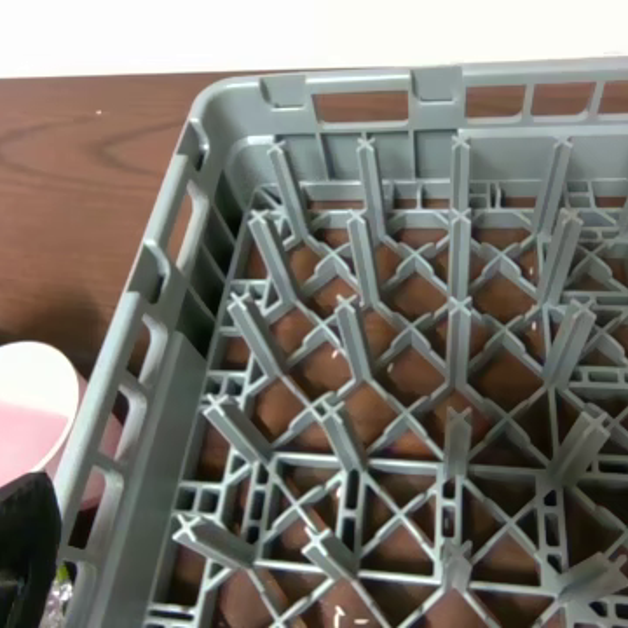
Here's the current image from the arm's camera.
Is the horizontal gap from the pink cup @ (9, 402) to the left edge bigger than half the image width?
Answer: no
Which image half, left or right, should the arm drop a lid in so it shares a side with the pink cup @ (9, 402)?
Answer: left
